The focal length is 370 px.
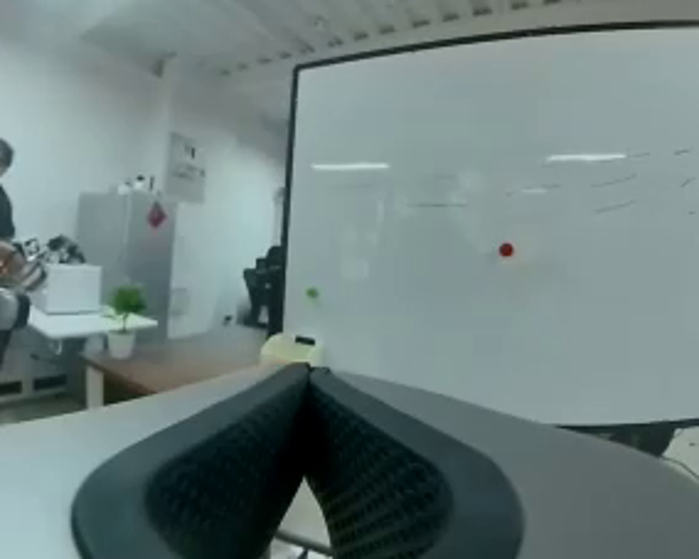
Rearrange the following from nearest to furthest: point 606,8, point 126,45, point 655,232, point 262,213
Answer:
1. point 655,232
2. point 606,8
3. point 126,45
4. point 262,213

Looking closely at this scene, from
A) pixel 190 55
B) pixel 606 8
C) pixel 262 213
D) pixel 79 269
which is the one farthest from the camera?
pixel 262 213

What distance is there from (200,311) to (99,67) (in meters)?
2.724

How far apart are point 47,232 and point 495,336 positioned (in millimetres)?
3209

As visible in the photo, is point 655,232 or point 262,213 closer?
point 655,232

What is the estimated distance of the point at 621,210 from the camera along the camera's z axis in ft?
2.644

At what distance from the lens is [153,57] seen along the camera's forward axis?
3.123m

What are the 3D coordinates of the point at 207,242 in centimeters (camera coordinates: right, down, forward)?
(-155.9, -36.3, 393.9)

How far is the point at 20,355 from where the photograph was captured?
239.0 cm

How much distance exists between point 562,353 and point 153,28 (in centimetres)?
391.3

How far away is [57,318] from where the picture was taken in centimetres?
181.9

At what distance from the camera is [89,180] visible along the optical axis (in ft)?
8.998

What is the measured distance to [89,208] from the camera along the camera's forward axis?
259.1 centimetres

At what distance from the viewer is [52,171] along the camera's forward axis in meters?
2.423

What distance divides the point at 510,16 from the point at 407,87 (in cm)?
271.9

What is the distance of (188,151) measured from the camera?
351.7 cm

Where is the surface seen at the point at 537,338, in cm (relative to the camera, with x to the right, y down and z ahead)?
(45.0, 15.6, 88.3)

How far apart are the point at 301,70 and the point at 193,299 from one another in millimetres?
3287

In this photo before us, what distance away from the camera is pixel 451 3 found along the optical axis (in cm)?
251.5

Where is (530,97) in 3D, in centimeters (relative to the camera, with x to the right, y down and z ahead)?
(48.9, -44.9, 85.0)

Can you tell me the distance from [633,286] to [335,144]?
2.826ft

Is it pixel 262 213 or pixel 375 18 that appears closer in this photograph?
pixel 375 18

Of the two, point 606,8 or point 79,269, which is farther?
point 606,8
